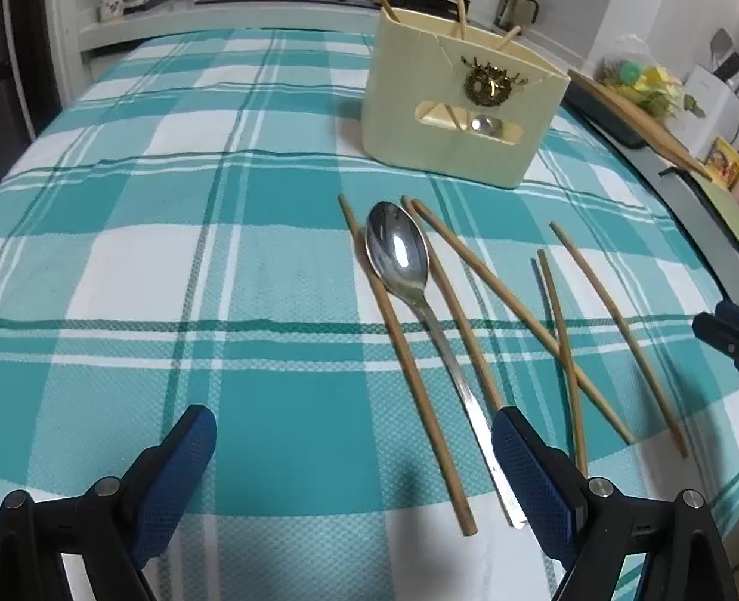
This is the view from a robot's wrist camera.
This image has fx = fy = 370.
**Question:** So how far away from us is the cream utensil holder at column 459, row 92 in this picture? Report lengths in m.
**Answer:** 0.244 m

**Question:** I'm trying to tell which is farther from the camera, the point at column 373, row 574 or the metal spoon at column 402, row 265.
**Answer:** The metal spoon at column 402, row 265

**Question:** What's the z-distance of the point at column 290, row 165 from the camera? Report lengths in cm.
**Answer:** 27.8 cm

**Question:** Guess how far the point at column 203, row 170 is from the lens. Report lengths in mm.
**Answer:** 257 mm

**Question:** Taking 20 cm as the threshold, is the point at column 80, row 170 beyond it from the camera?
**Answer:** Yes

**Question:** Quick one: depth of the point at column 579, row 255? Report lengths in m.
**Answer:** 0.280 m

